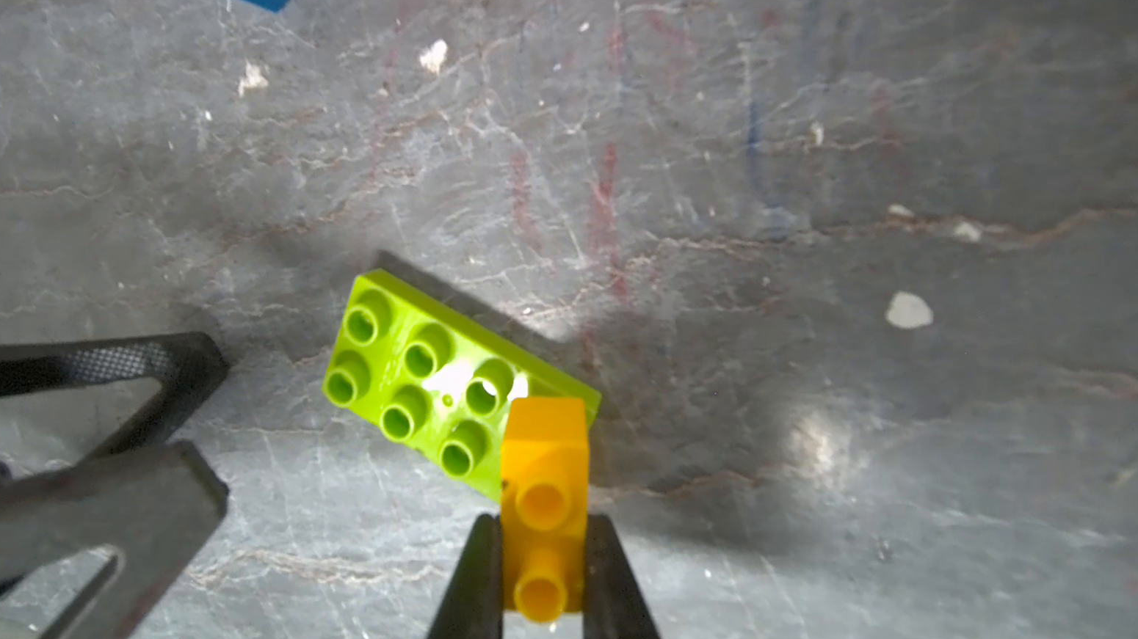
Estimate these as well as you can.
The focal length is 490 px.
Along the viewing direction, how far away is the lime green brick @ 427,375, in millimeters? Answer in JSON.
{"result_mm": 108}
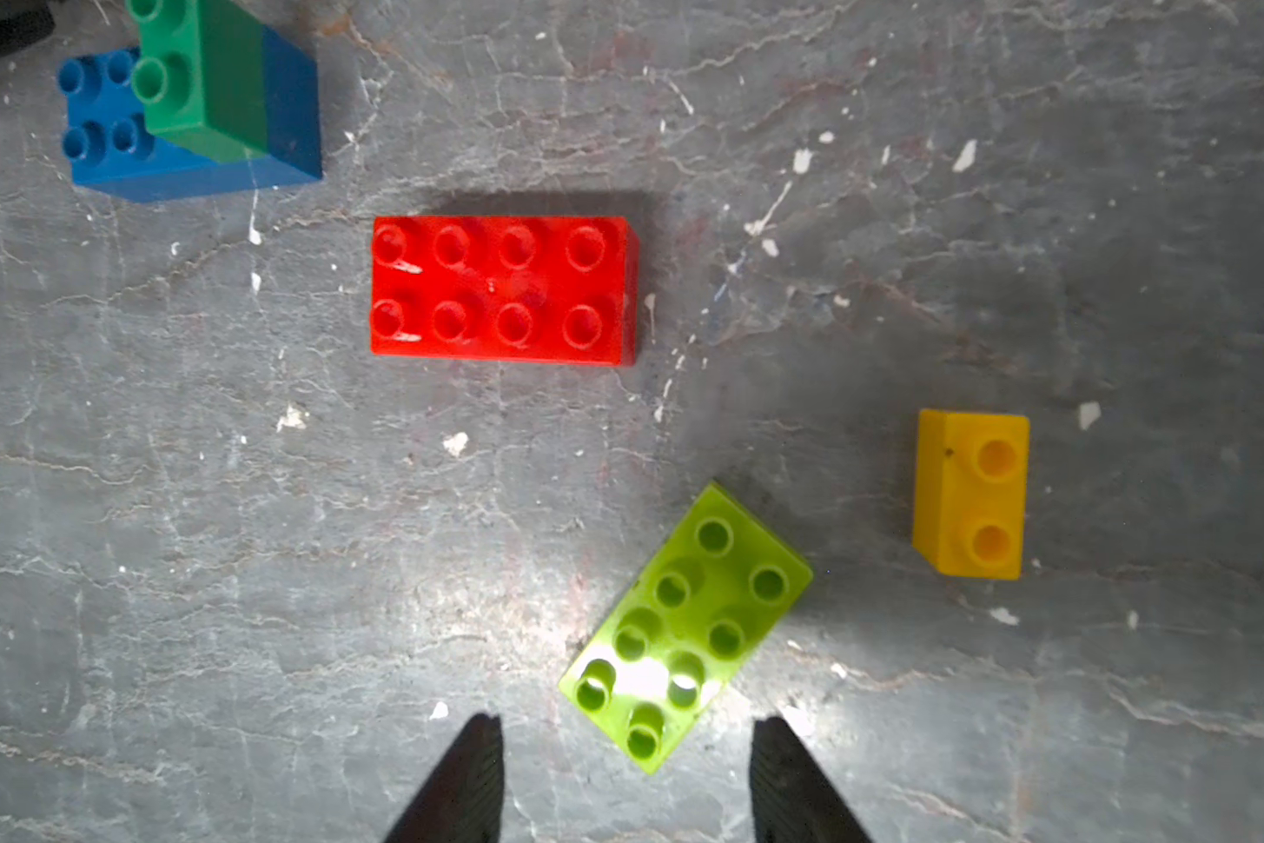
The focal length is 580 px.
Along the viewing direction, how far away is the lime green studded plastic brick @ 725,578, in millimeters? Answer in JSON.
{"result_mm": 136}
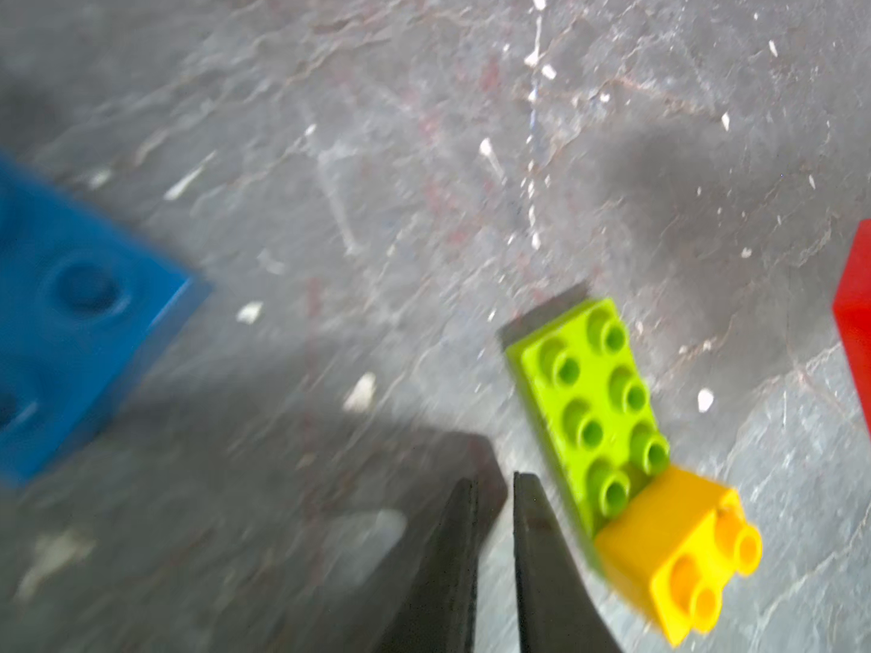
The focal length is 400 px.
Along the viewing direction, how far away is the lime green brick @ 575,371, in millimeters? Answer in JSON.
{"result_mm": 99}
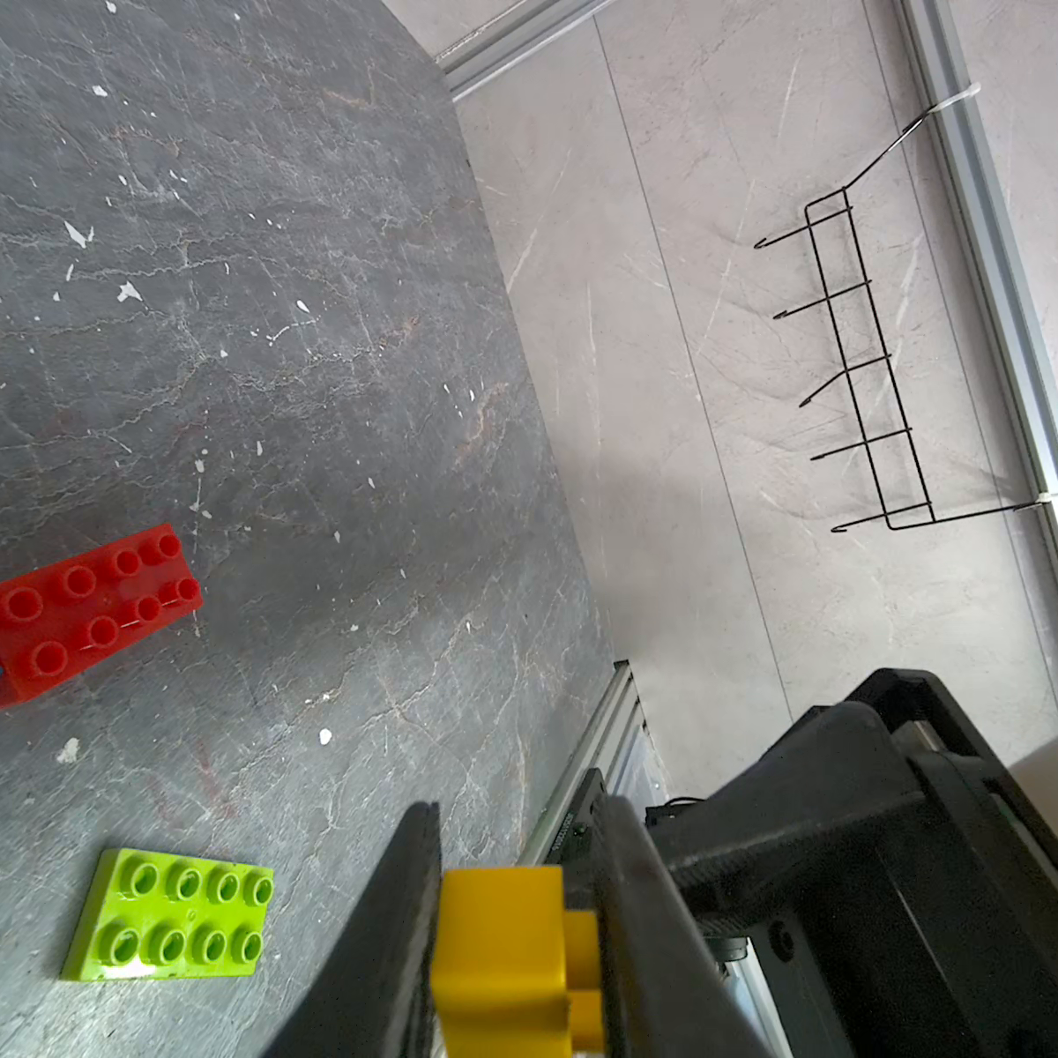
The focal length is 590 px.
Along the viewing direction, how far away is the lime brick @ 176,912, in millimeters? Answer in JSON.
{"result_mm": 195}
